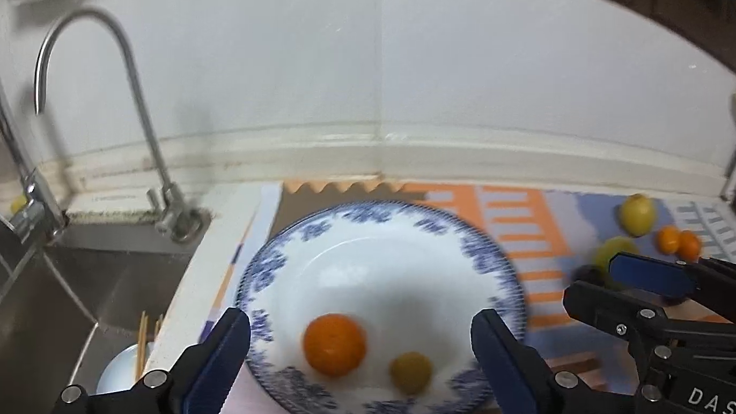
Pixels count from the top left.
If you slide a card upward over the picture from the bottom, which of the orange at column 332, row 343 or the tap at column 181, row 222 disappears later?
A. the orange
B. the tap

B

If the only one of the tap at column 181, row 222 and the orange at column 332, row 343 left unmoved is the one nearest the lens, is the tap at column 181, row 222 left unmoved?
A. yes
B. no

B

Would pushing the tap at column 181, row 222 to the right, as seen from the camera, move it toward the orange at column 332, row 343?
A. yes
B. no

A

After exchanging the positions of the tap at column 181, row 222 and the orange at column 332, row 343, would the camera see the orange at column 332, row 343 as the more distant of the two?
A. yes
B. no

A

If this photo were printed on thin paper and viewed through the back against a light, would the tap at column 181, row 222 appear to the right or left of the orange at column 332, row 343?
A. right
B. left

A

